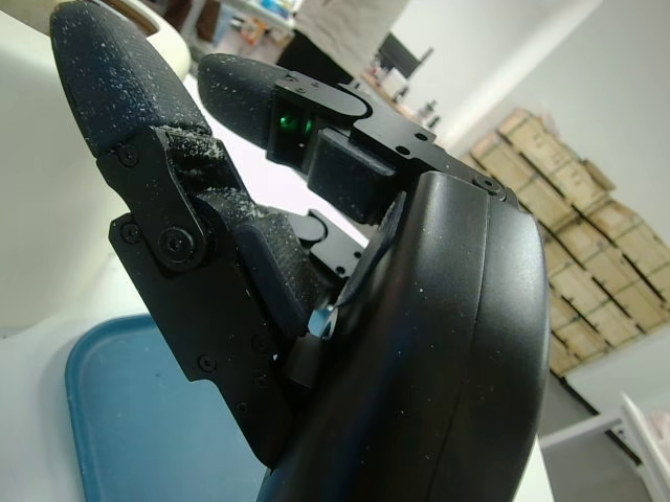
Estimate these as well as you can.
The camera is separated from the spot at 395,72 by 2.632 meters.
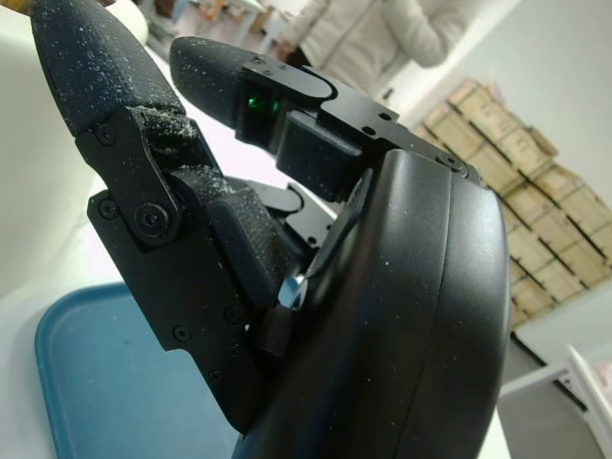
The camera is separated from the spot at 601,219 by 2.656 meters.
